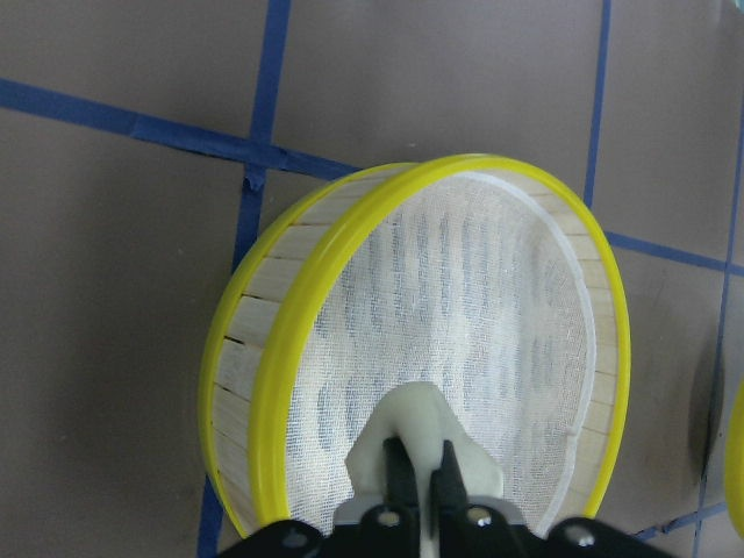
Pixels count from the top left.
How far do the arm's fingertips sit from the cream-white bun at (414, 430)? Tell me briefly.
The straight-line distance between the gripper tips and the cream-white bun at (414, 430) is 0.7 inches.
